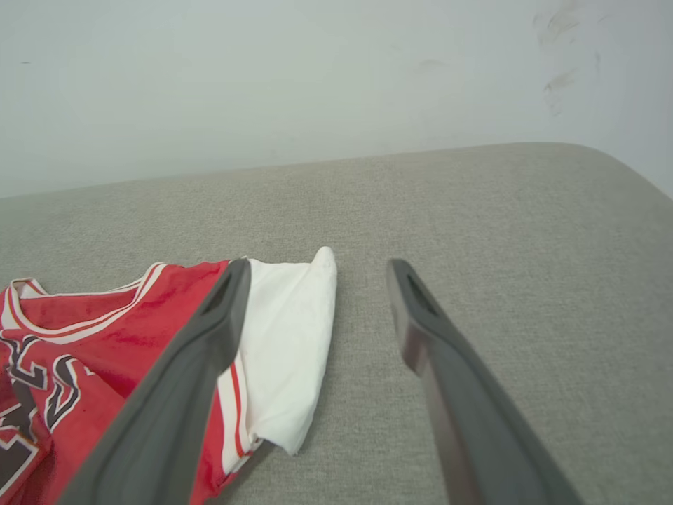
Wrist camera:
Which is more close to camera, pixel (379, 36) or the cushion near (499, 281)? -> The cushion near (499, 281)
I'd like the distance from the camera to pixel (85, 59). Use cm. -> About 50.3 cm
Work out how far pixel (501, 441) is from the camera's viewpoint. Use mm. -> About 62 mm
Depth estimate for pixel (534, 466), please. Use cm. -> About 5.8 cm
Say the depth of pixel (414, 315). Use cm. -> About 8.7 cm
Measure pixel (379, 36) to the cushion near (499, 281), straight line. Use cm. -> About 41.2 cm
